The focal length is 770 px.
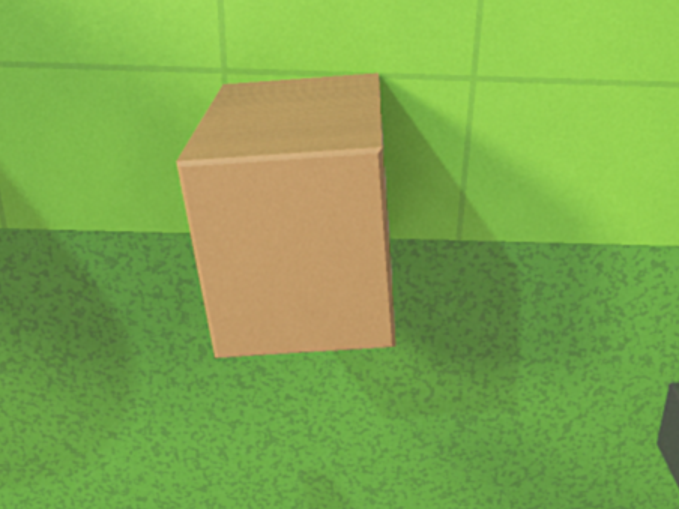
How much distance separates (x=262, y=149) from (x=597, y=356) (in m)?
0.114

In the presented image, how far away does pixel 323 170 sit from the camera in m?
0.124

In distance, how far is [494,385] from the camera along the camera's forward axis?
201 millimetres

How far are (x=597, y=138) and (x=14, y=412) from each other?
164 mm

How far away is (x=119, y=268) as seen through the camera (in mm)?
187

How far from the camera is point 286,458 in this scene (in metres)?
0.215

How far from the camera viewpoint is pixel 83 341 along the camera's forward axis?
0.198 m

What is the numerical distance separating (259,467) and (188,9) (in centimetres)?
12.5

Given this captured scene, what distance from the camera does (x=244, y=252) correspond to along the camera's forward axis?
131 mm

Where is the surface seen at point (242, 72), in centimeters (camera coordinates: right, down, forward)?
(-2.1, -3.9, 16.3)

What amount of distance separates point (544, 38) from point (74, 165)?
106 millimetres

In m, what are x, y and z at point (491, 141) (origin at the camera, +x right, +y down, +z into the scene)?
(0.034, -0.025, 0.168)

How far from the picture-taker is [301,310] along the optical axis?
13.7cm

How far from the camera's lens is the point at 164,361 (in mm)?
200

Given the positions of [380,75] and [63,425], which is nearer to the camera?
[380,75]
